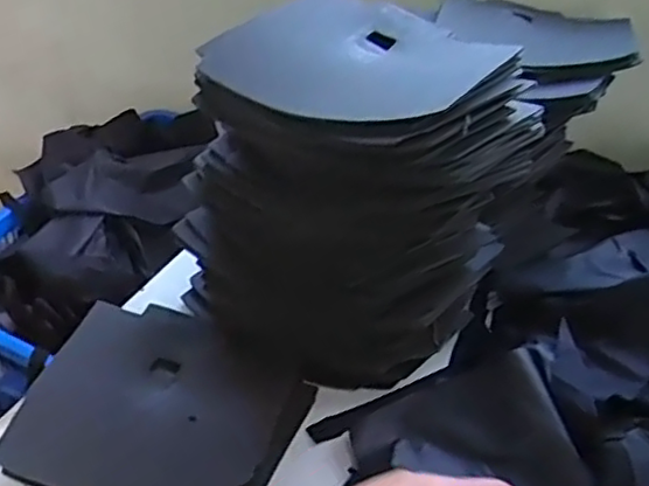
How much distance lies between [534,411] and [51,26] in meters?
1.147

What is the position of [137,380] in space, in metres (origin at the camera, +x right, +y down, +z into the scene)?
(-0.175, 0.128, 0.683)

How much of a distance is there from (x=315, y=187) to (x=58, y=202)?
0.588 m

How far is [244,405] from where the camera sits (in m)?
0.659

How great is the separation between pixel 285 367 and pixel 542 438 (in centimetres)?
23.4

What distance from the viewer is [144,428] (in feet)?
2.122

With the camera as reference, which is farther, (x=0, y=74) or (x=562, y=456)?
(x=0, y=74)

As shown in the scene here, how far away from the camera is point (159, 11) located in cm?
127.9

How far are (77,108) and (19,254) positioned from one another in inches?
19.59

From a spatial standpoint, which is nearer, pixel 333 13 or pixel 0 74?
pixel 333 13

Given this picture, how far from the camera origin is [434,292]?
2.236 feet

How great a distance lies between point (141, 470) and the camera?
61.3 cm

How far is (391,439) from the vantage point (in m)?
0.655

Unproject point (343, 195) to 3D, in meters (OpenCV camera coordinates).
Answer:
(0.016, -0.039, 0.615)

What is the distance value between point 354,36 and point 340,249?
0.635 feet

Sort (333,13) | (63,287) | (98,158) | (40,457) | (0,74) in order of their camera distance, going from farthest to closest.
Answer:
(0,74) > (98,158) > (63,287) > (333,13) > (40,457)

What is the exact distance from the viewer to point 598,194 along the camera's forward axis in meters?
1.001

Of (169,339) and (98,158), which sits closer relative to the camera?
(169,339)

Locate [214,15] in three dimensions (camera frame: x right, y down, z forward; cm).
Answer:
(-18.4, -37.8, 122.7)

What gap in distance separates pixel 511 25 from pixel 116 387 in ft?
2.076

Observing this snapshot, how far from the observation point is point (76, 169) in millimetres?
1108

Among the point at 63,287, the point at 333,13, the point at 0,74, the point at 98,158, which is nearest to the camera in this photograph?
the point at 333,13

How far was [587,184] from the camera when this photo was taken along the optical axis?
1.004 meters
